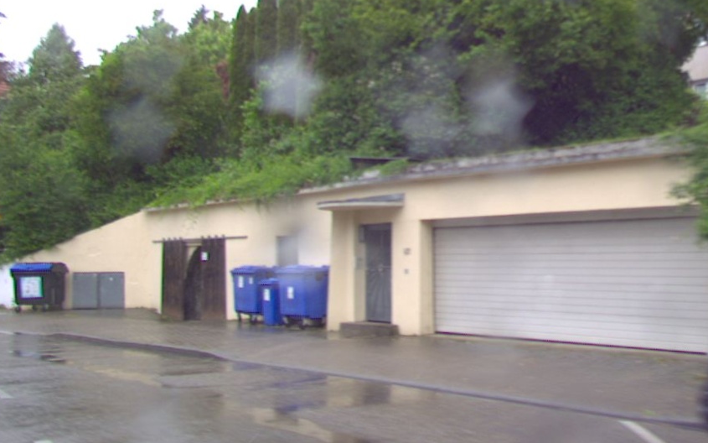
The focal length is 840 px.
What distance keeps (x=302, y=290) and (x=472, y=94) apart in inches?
240

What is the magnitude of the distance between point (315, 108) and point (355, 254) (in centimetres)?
834

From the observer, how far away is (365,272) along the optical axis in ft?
57.9

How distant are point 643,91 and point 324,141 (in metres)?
9.23

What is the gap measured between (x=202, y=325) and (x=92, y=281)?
575cm

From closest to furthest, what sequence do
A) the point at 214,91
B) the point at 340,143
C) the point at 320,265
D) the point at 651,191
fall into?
the point at 651,191, the point at 320,265, the point at 340,143, the point at 214,91

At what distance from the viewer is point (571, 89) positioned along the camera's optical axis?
21.5 metres

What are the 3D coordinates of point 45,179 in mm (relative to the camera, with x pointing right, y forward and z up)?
(-9427, 28389, 1255)

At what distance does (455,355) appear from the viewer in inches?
583

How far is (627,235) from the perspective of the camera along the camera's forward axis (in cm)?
1272

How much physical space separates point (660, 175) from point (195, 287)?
17034mm

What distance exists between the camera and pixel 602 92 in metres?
21.1

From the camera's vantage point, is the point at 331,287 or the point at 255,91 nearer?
the point at 331,287

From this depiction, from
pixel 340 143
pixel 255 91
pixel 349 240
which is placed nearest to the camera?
pixel 349 240

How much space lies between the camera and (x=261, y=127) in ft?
88.4

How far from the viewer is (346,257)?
17.7m

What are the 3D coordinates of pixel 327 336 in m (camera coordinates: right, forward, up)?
(-0.51, 17.64, -2.33)

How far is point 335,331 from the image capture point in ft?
57.9

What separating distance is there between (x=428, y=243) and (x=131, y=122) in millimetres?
15139

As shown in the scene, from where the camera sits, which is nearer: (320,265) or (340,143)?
(320,265)

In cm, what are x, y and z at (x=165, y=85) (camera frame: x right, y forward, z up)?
(-588, 2852, 420)

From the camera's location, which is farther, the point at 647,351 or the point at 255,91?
the point at 255,91

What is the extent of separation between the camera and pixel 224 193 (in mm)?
24097
